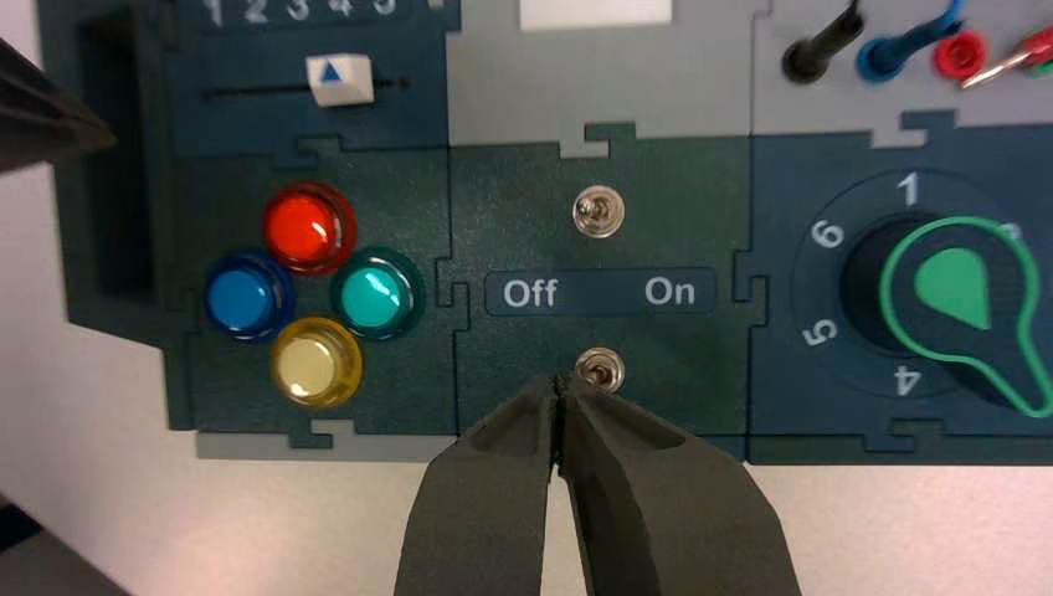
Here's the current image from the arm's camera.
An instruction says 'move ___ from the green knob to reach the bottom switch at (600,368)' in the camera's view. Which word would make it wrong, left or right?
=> right
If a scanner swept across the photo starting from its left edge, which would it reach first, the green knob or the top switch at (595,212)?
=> the top switch
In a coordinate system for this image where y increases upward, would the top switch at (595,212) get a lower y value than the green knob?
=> no
